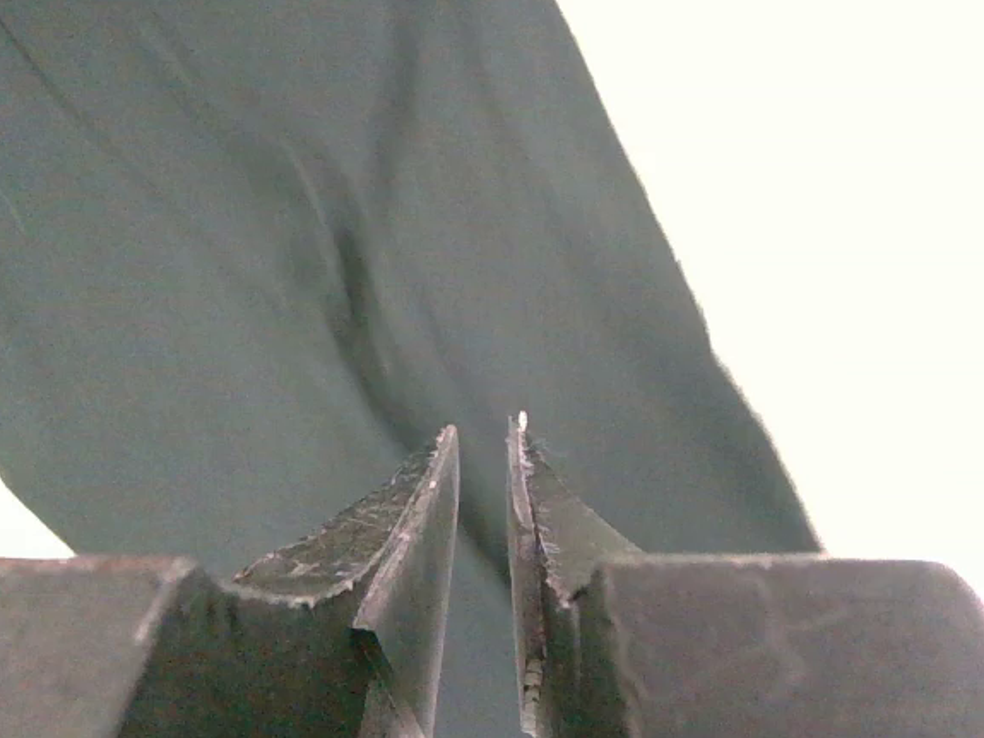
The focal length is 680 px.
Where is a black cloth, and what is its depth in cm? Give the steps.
Position in the image: (288, 214)
Endpoints: (4, 479), (633, 171)
Span in pixels = sqrt((633 - 4)**2 + (479 - 171)**2) = 700 px
True span ~ 26.2 cm
Depth = focal length * true span / span in pixels = 680 * 26.2 / 700 = 25.5 cm
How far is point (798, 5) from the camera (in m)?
0.280
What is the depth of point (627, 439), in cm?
28.8
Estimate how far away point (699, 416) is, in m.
0.294
